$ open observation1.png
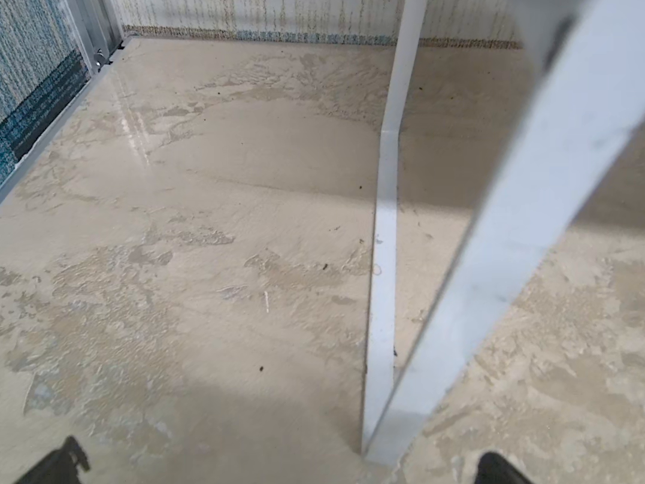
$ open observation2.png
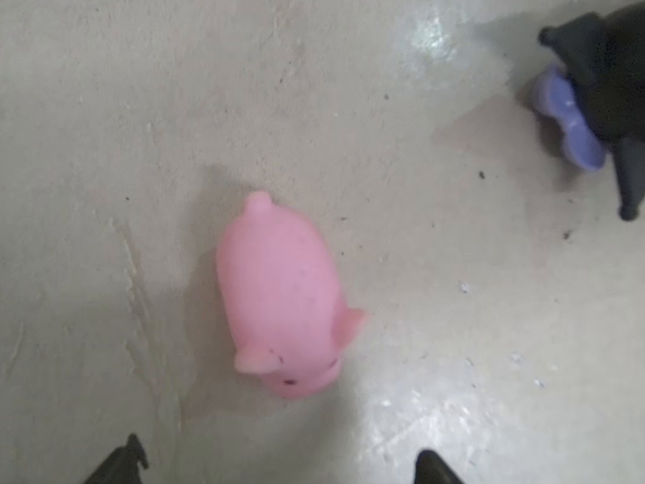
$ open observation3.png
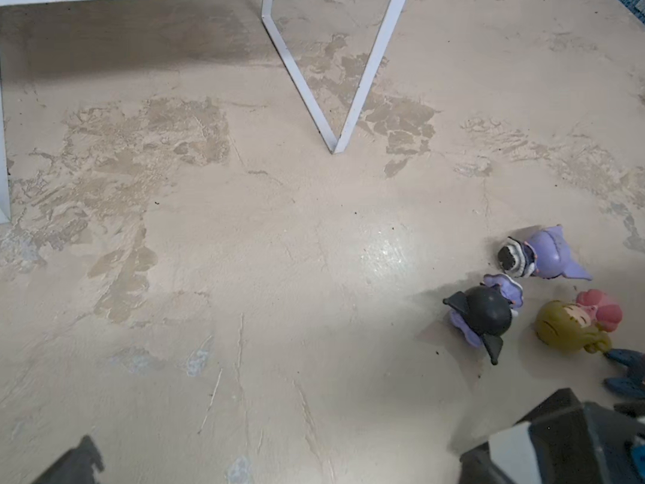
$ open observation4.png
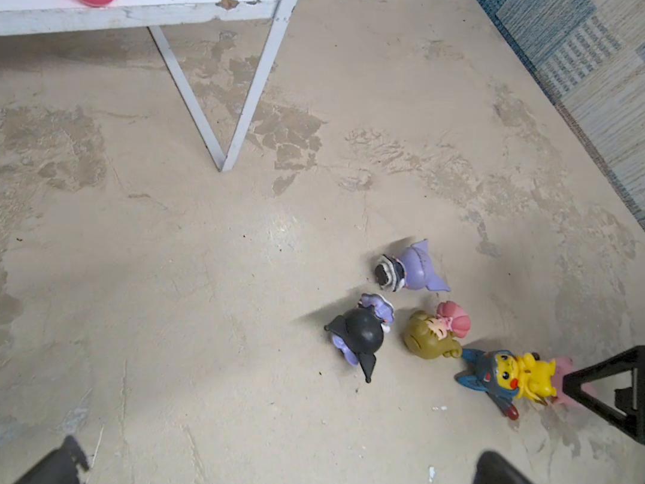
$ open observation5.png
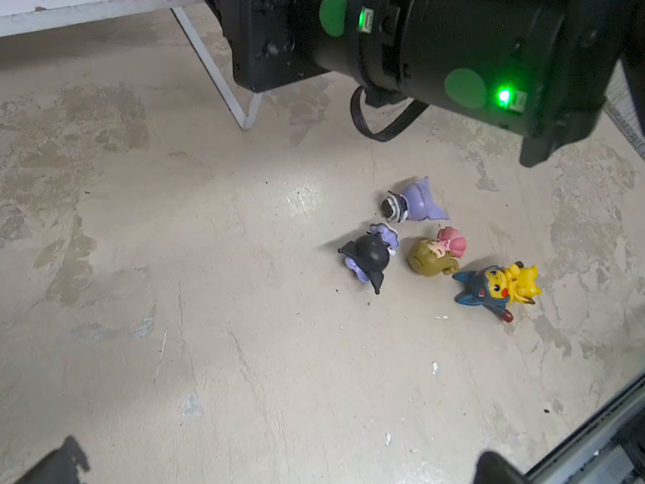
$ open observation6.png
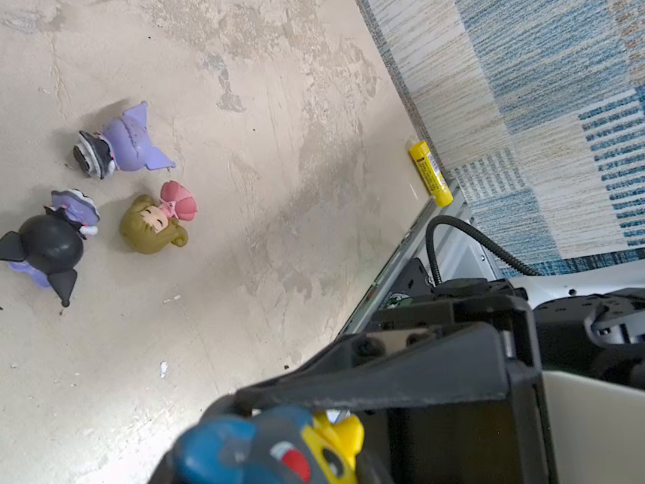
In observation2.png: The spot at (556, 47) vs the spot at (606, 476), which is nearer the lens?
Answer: spot at (556, 47)
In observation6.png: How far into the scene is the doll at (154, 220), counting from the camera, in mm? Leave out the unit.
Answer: 276
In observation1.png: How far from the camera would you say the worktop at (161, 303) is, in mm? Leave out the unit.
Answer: 201
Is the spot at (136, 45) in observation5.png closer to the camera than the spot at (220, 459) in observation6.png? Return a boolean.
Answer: False
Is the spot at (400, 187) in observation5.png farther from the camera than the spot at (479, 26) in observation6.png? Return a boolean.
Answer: False
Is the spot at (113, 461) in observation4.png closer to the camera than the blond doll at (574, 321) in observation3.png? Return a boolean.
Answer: True
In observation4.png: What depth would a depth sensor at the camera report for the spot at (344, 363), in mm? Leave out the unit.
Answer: 337
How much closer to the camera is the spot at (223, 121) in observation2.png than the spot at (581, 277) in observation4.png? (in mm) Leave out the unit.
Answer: 410
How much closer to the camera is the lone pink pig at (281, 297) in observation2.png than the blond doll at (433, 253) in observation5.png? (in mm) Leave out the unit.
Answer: 313
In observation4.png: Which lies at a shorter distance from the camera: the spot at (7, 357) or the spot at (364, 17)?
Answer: spot at (7, 357)
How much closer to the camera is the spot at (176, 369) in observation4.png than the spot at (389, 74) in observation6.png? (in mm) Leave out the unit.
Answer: 346
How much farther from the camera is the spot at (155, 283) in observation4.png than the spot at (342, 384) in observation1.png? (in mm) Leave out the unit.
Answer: 116
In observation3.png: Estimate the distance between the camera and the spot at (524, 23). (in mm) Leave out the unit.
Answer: 600
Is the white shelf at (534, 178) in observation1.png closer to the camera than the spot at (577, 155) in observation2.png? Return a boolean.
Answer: True
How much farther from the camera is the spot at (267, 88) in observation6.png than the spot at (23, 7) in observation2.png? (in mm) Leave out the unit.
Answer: 324
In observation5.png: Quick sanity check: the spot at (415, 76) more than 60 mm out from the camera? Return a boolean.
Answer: True
